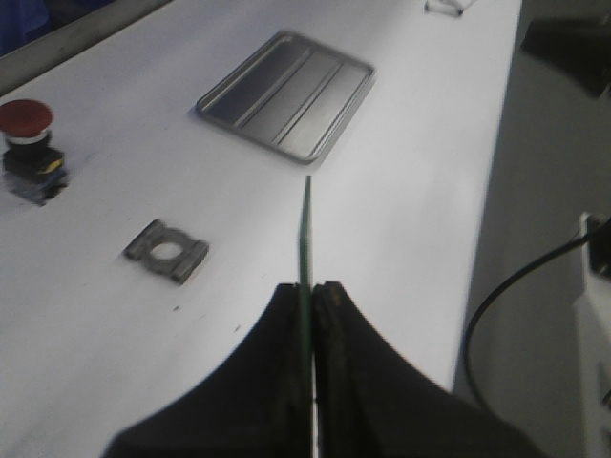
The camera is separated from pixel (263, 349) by 8.3 cm.
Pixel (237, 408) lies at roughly 6.1 cm from the camera.
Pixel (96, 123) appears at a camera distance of 47.0 cm.
